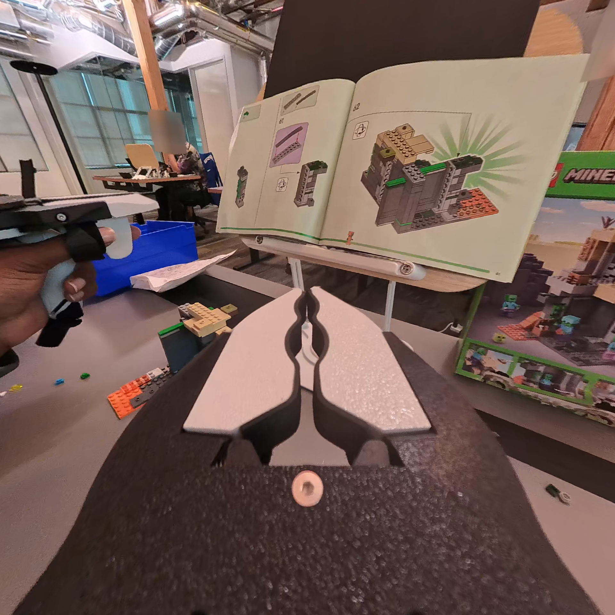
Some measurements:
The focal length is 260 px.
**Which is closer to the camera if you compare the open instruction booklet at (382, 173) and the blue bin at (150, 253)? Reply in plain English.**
Comparing the open instruction booklet at (382, 173) with the blue bin at (150, 253), the nearer to the camera is the open instruction booklet.

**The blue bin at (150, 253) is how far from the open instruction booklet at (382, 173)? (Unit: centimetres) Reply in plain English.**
Going straight from the open instruction booklet at (382, 173) to the blue bin at (150, 253) covers 57 centimetres.

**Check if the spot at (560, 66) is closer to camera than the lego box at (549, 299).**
yes

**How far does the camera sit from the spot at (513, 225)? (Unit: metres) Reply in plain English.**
From where the picture was taken, the spot at (513, 225) is about 0.22 metres away.

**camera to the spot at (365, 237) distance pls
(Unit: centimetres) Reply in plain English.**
The spot at (365, 237) sits 26 centimetres from the camera.

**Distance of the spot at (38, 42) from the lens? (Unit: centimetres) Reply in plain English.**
The camera sees the spot at (38, 42) at a depth of 423 centimetres.

